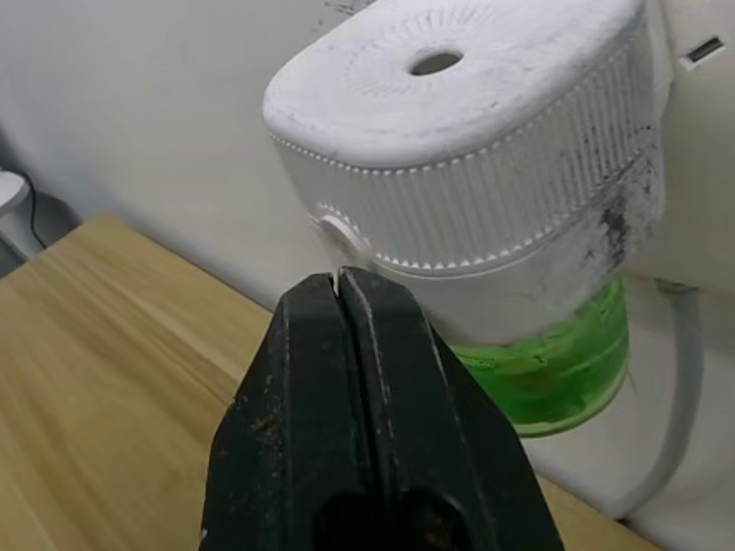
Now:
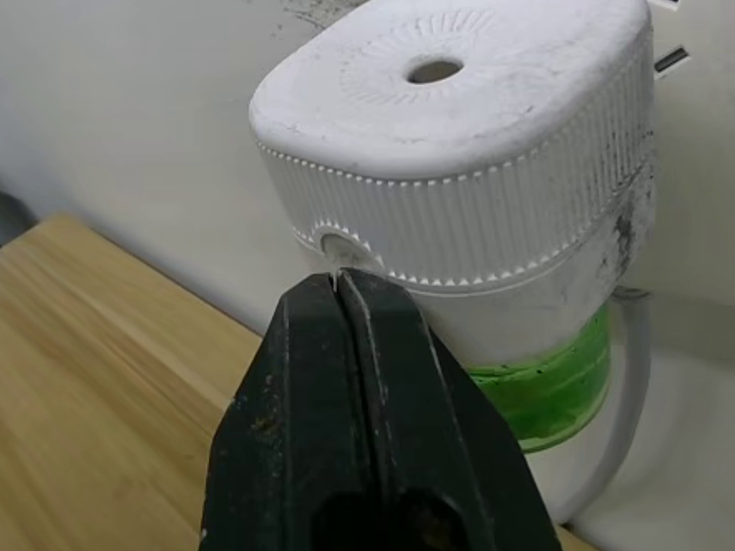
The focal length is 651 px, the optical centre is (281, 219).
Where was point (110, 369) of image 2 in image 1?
[155, 365]
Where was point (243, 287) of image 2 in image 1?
[284, 283]
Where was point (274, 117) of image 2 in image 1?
moved
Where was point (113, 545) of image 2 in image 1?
[162, 536]
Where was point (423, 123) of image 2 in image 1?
moved
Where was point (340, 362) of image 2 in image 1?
on the gripper
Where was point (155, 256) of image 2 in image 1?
[196, 253]
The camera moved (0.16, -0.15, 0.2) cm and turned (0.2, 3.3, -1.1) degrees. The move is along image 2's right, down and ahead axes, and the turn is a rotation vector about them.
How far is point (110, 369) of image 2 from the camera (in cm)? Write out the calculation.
Same point in image 1: (155, 365)
Lens distortion: small
With the camera's turn undone = (155, 365) rotated by (-0.2, -3.3, 1.1) degrees = (113, 366)
Disparity in x = 113 - 110 = 3 px, too small to triangulate
Estimated depth ≈ 44.2 cm
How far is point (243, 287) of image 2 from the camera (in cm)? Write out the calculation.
Same point in image 1: (284, 283)
Lens distortion: small
With the camera's turn undone = (284, 283) rotated by (-0.2, -3.3, 1.1) degrees = (245, 285)
Disparity in x = 245 - 243 = 2 px, too small to triangulate
Estimated depth ≈ 42.7 cm
